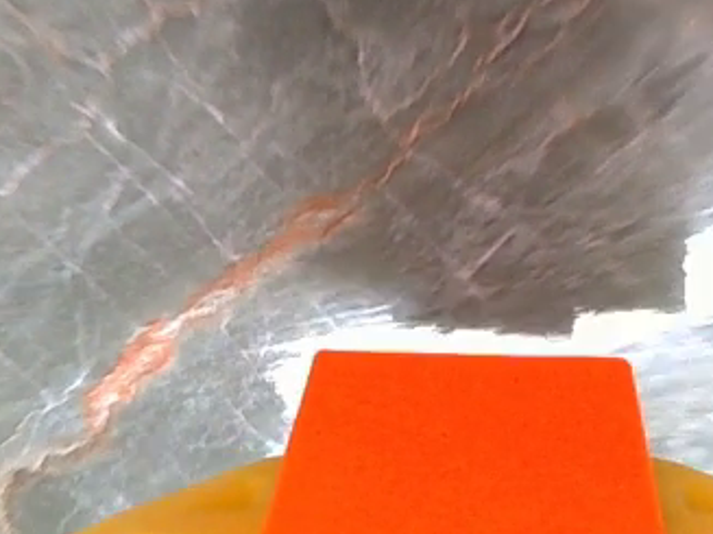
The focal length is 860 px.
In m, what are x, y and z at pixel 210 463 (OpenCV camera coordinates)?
(-0.021, 0.029, 0.135)

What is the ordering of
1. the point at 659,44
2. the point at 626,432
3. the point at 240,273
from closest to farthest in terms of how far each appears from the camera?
the point at 626,432 < the point at 659,44 < the point at 240,273

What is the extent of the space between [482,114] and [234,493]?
0.052 m

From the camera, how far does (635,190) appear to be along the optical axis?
0.105 m

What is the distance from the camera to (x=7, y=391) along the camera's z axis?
0.443 ft

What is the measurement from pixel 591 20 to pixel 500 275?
3.6 cm

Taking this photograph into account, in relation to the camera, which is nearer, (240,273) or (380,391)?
(380,391)

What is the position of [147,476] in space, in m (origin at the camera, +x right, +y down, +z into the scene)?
(-0.031, 0.031, 0.138)

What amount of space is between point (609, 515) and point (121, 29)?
8.2 centimetres

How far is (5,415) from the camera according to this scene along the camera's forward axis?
13.7 centimetres

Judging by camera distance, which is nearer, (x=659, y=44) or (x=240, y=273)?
(x=659, y=44)

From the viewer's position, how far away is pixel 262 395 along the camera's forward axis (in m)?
0.128

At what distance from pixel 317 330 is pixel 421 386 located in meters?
0.049

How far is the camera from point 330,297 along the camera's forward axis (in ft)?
0.391

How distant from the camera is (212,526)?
7.9 cm

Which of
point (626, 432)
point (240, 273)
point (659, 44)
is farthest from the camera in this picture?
point (240, 273)

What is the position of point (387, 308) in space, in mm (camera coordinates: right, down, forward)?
(4, 6, 119)

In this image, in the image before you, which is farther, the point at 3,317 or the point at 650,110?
the point at 3,317

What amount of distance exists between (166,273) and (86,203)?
1.4cm

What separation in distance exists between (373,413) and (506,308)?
0.047 m

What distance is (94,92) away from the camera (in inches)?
4.41

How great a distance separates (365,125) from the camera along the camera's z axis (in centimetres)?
10.8

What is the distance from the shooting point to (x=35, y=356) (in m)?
0.131
